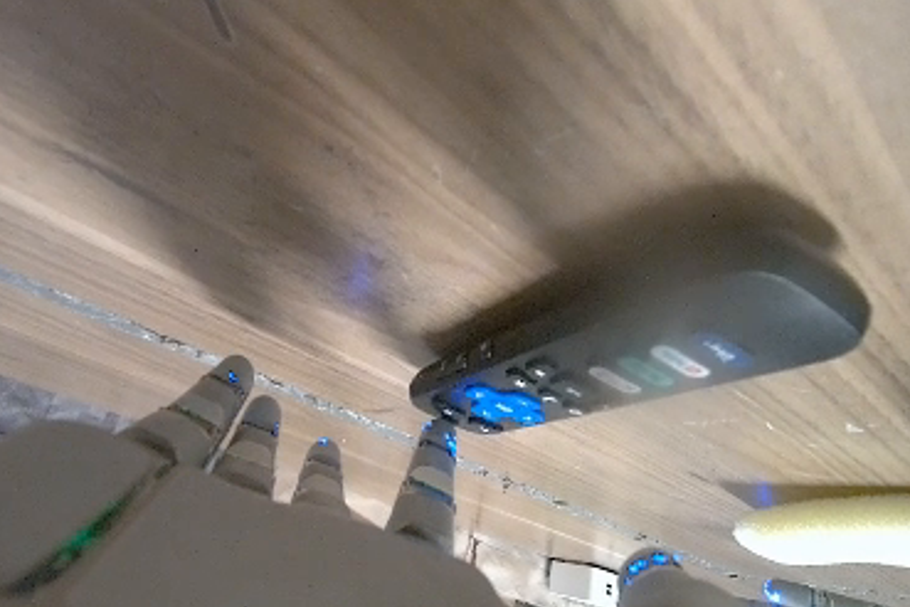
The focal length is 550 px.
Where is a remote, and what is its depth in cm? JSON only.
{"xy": [731, 314], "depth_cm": 10.7}
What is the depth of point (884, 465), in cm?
21.3
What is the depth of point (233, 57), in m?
0.103
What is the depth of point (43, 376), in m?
0.404
